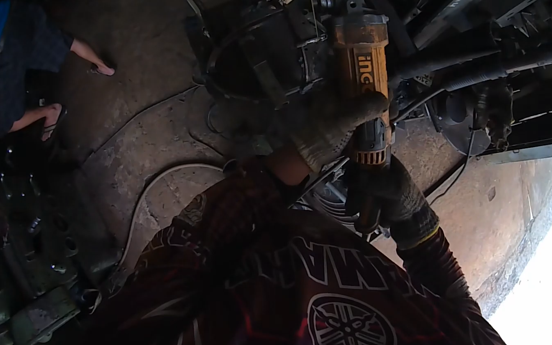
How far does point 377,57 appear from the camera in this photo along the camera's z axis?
0.826ft

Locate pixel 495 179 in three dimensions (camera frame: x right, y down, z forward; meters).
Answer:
(1.738, 0.052, 1.450)

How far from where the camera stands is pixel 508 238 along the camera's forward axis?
1631 millimetres

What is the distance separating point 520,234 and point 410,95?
105.65 inches

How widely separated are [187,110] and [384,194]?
53.76 inches

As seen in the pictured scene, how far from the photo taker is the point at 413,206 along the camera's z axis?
0.314 meters

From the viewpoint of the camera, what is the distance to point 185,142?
4.613 ft

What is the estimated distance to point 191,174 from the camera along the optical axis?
4.582ft

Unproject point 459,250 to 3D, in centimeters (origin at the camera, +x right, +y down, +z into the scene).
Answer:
(141.4, 61.1, 151.7)

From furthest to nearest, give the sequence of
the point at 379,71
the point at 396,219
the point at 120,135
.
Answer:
the point at 120,135 → the point at 396,219 → the point at 379,71

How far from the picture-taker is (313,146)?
0.303 m

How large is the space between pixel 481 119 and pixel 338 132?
1.353 ft

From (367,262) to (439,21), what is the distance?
2.081 feet

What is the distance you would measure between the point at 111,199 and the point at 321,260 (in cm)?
160.2

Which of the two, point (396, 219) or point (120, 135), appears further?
point (120, 135)

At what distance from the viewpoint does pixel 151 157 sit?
140.5 cm

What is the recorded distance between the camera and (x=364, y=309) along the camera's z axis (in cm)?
21.2

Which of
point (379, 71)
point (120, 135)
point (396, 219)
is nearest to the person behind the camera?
point (379, 71)

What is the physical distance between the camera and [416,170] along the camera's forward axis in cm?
138.8

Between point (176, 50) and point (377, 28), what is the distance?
169.0 cm

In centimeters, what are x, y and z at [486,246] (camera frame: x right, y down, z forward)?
(182.7, 65.4, 156.4)
